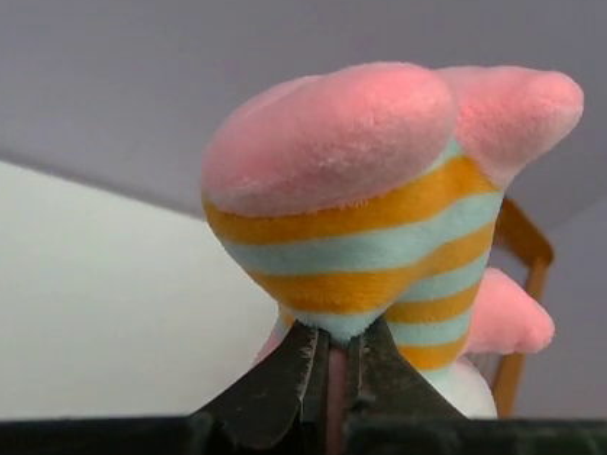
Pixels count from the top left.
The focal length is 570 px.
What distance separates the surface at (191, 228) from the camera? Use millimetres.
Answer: 752 mm
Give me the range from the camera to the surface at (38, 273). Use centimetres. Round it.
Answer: 59 cm
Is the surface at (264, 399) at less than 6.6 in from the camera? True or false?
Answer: true
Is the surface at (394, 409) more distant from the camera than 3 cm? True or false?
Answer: true
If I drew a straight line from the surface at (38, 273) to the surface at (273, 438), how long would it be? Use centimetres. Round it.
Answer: 59 cm
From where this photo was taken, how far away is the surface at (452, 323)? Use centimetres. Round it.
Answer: 14 cm
